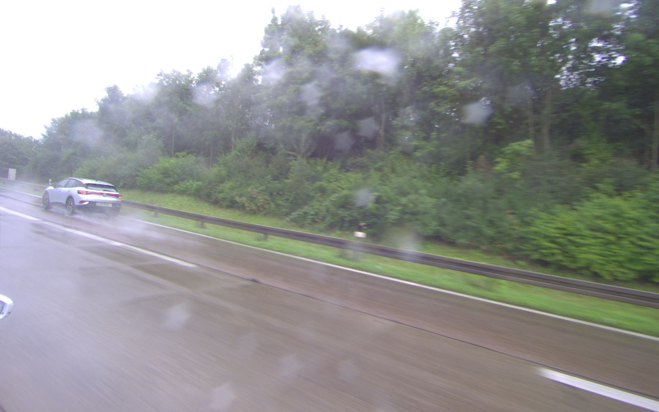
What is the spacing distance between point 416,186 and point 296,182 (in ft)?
22.8

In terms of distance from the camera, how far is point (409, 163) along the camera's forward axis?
715 inches

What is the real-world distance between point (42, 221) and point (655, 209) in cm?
2066

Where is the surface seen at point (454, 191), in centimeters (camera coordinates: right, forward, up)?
(559, 1530, 105)

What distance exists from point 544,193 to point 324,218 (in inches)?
387

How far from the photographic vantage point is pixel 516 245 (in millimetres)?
12667

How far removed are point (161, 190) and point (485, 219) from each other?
78.0ft

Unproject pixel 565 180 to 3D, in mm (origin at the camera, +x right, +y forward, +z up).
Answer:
(10081, 14571, 1449)

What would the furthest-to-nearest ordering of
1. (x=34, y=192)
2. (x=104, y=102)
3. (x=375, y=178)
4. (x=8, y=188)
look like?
(x=104, y=102) → (x=8, y=188) → (x=34, y=192) → (x=375, y=178)

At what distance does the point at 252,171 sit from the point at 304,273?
15998 mm

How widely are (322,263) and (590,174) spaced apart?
39.6 feet

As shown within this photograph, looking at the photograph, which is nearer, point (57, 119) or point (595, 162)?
point (595, 162)

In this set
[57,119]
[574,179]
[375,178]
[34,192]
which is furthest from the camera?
[57,119]

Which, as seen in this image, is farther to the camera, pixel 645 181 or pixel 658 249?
pixel 645 181

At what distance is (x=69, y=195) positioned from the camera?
575 inches

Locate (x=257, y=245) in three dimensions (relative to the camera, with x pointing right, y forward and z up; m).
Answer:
(-2.73, 12.52, -1.10)

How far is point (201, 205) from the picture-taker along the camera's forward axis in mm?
22679

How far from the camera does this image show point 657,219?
1118cm

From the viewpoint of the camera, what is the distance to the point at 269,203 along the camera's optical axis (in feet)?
66.6

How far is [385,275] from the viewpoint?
9762 millimetres

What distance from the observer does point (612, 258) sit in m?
11.1

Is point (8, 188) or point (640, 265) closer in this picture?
point (640, 265)

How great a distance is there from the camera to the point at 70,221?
12.7 meters
